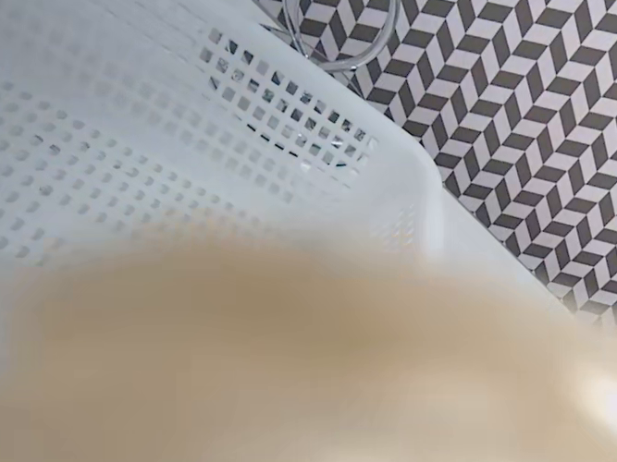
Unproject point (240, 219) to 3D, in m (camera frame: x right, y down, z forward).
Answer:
(-0.042, -0.005, 0.513)

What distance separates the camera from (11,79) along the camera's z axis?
512 mm

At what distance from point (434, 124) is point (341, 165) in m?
0.262

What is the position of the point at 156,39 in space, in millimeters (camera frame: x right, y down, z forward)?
(-87, -114, 482)

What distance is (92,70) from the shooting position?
500 mm

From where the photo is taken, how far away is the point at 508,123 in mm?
673

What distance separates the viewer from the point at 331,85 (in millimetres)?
472

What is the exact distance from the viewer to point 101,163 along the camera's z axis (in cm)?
50.2

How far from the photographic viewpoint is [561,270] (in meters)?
0.691

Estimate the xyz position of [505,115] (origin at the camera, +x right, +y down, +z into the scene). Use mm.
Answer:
(215, -121, 671)

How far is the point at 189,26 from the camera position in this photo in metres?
0.470

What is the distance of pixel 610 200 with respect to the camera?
0.636m

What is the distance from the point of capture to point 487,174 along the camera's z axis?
70.4 centimetres
